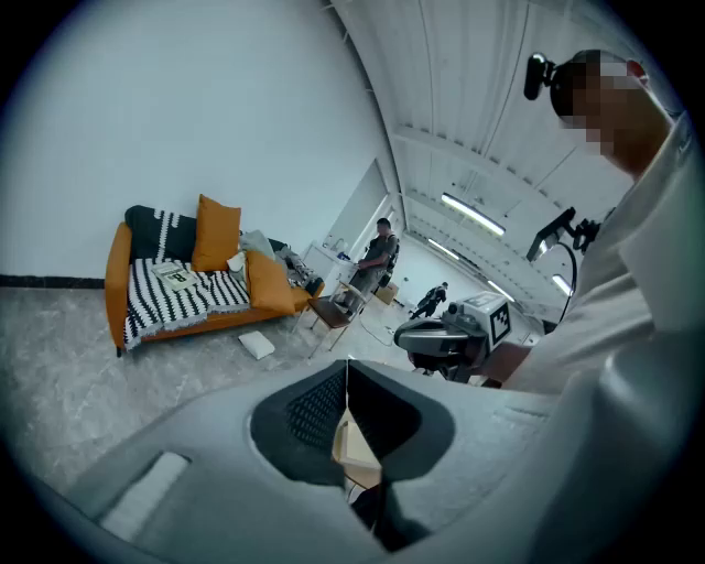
what is distance of the spot at (x=250, y=260) to the camera
1. 0.72 meters
2. 1.13 meters
2.
Please give distance of the spot at (x=290, y=240) from the spot at (x=269, y=179).
1. 0.43 meters
2. 0.76 meters
2.
Depth estimate for the spot at (x=264, y=308), please.
1. 1.02 meters
2. 2.23 meters
1.
What depth does the camera see the spot at (x=342, y=350) at?
1. 1.80 meters
2. 0.54 meters
3. 0.30 meters
4. 0.99 meters
1.
In terms of distance from the camera, does the spot at (x=290, y=240) exceed the spot at (x=340, y=266)?
1. Yes
2. No
2.
